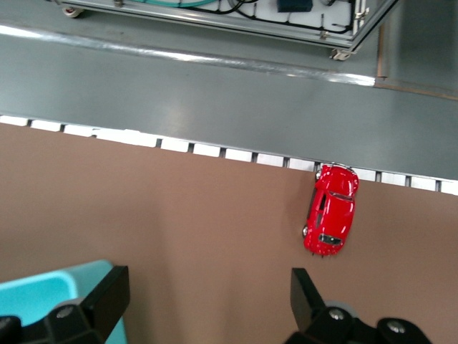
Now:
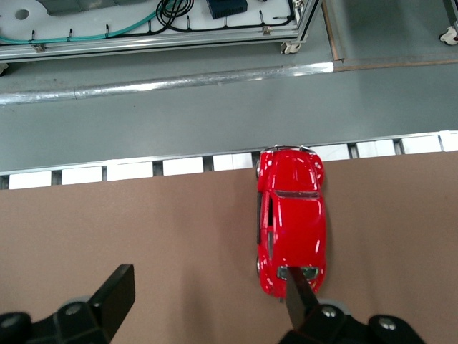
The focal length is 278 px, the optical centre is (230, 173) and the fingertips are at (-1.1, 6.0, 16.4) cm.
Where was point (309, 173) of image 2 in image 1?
[349, 185]
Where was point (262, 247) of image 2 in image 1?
[311, 221]
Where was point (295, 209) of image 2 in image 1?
[338, 204]
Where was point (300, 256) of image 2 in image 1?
[333, 231]
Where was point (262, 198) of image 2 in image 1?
[317, 192]
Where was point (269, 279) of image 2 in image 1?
[310, 240]
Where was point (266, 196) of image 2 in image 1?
[321, 192]
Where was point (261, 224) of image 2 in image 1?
[313, 207]
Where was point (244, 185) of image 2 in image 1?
[306, 181]
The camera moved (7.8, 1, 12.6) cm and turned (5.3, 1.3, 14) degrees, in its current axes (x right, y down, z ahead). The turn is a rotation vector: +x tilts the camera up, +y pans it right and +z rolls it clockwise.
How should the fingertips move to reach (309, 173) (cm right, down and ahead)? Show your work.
Same point in image 1: (349, 185)
Lens distortion: small
With the camera's turn undone = (349, 185) rotated by (-5.3, -1.3, -14) degrees = (345, 182)
Parallax in x = 345 - 309 = 36 px
Pixels from centre = 345 - 230 = 115 px
Depth = (focal length · move right - pixels from centre · move ahead) / parallax = (278 · 7.8 - 115 · 12.6) / 36 = (2168.4 - 1449) / 36 = 719.4 / 36 = 20.0 cm
Right of the camera = (x - centre x) · depth / focal length = (309 - 230) · 20.0 / 278 = 5.7 cm
Down from the camera = (y - centre y) · depth / focal length = (173 - 173) · 20.0 / 278 = 0.0 cm
Offset = (right, down, depth) - fingertips = (5.7, 0.0, 20.0) - (-1.1, 6.0, 16.4) = (6.8, -6.0, 3.6) cm
Between the fingers? no
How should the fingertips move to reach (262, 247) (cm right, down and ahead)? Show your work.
Same point in image 1: (311, 221)
Lens distortion: small
With the camera's turn undone = (311, 221) rotated by (-5.3, -1.3, -14) degrees = (318, 227)
Parallax in x = 318 - 262 = 56 px
Pixels from centre = 318 - 230 = 88 px
Depth = (focal length · move right - pixels from centre · move ahead) / parallax = (278 · 7.8 - 88 · 12.6) / 56 = (2168.4 - 1108.8) / 56 = 1059.6 / 56 = 18.9 cm
Right of the camera = (x - centre x) · depth / focal length = (262 - 230) · 18.9 / 278 = 2.2 cm
Down from the camera = (y - centre y) · depth / focal length = (247 - 173) · 18.9 / 278 = 5.0 cm
Offset = (right, down, depth) - fingertips = (2.2, 5.0, 18.9) - (-1.1, 6.0, 16.4) = (3.3, -1.0, 2.5) cm
Between the fingers? no
